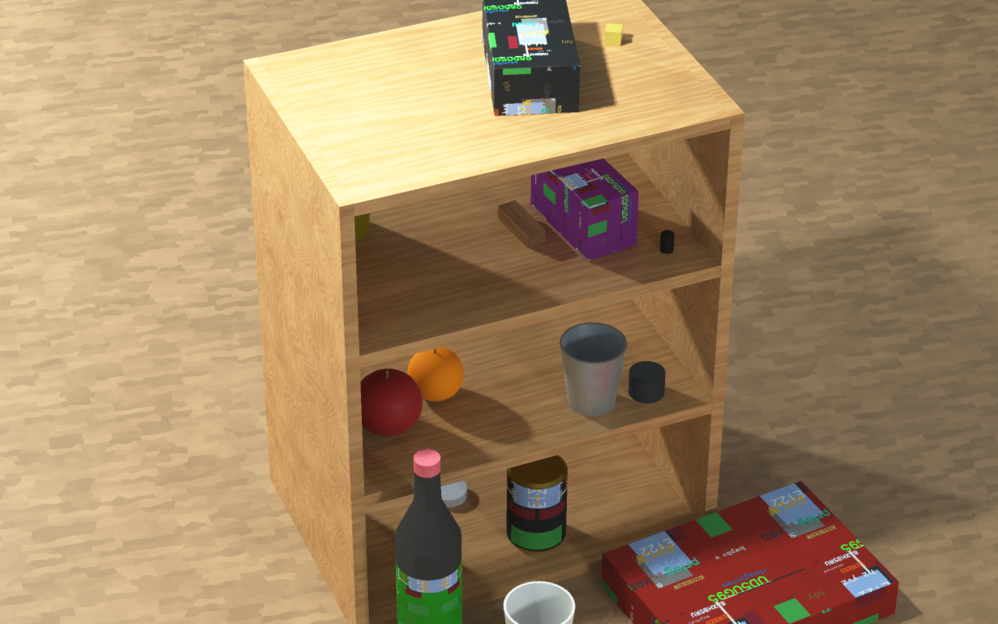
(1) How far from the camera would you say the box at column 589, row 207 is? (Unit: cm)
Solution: 299 cm.
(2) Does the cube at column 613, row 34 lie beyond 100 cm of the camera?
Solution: Yep.
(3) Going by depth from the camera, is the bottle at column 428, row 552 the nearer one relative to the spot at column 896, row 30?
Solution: Yep.
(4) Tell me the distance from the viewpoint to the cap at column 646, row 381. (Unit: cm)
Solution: 314 cm.
